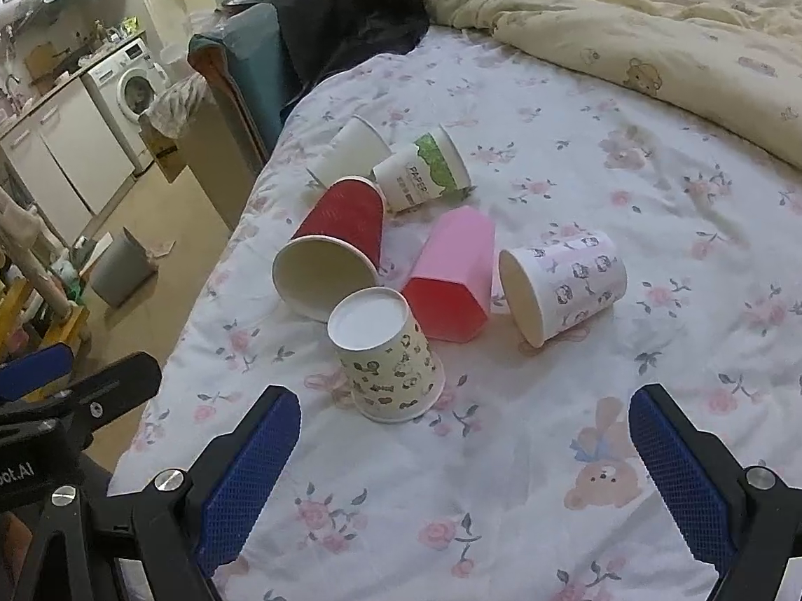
From the camera's view, can you rule out the red cup located at (331, 258) being to the left of the white cup located at (557, 286)? Return JSON. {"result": "no"}
Suppose the white cup located at (557, 286) is pushed on its right side, camera view. Does it slide toward the red cup located at (331, 258)? Return JSON. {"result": "yes"}
